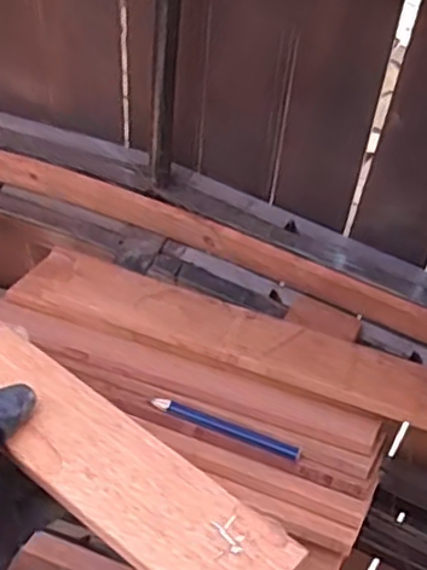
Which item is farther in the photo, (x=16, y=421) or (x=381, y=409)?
(x=381, y=409)

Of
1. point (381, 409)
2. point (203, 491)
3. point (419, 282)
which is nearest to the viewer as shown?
point (203, 491)

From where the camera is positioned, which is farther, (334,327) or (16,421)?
(334,327)

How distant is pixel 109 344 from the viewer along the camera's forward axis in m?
0.604

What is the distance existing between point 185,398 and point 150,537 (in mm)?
186

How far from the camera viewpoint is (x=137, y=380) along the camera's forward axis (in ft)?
1.915

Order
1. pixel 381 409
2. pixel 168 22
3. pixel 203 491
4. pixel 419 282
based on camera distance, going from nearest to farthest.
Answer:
pixel 203 491 < pixel 381 409 < pixel 168 22 < pixel 419 282

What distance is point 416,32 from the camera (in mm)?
565

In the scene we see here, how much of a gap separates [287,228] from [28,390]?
1.101 feet

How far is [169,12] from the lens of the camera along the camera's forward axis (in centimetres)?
61.3

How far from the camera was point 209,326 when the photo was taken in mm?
613

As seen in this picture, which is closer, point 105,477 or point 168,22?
point 105,477

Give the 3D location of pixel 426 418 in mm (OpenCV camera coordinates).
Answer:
(155, 97, 541)

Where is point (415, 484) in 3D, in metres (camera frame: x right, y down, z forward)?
(0.216, 0.214, 0.791)

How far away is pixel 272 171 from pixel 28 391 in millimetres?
349

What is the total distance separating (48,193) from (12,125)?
8.1 cm

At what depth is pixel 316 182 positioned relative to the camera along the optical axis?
681 mm

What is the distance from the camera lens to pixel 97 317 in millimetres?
621

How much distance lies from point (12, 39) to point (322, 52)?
0.306 meters

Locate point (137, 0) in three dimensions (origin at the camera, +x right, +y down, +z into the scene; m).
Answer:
(-0.063, -0.235, 0.648)

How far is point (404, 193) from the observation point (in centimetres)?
64.4

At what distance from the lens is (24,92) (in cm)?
76.6

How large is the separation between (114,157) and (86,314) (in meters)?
0.210
